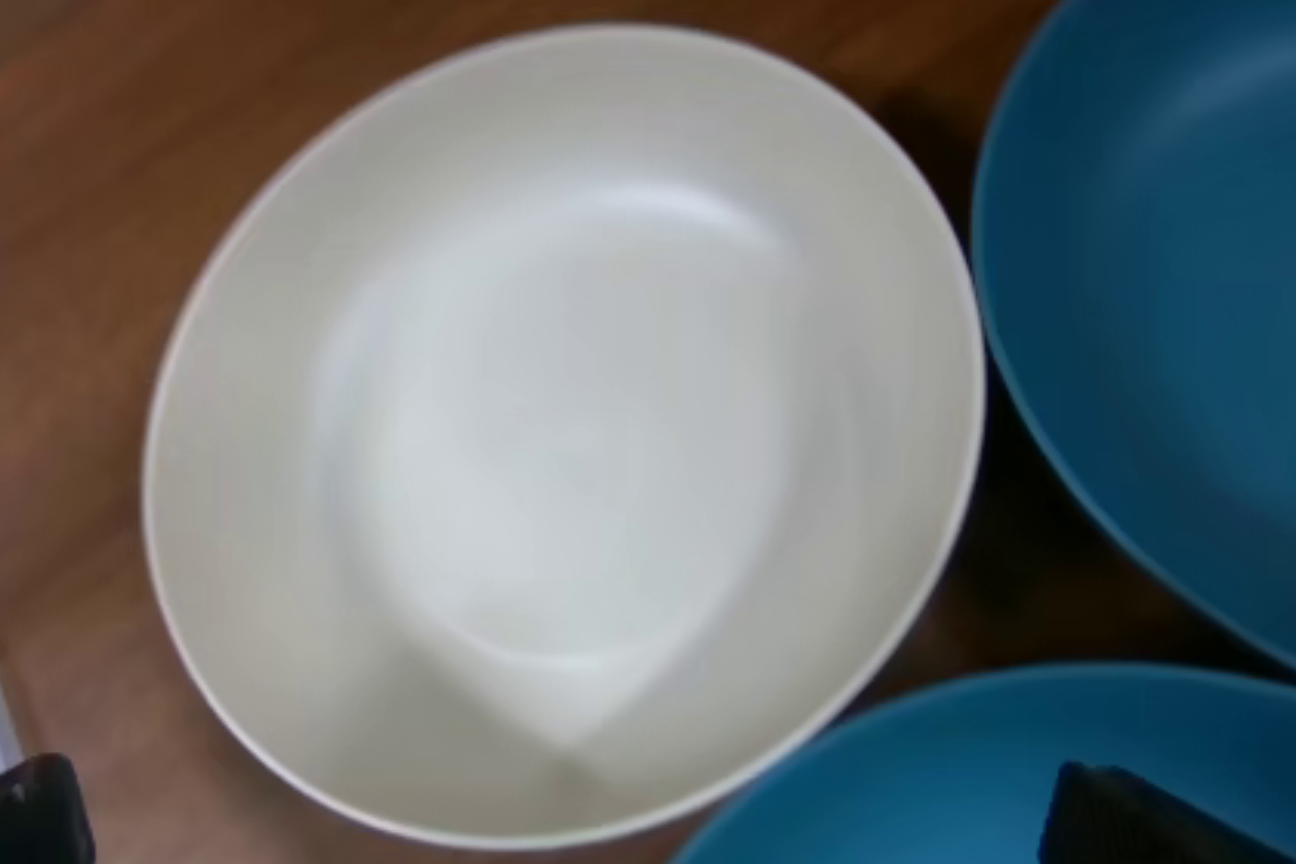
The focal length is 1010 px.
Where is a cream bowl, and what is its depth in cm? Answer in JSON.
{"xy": [556, 415], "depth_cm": 28.0}
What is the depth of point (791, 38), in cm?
30.7
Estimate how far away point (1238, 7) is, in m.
0.251
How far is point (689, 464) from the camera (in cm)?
26.5
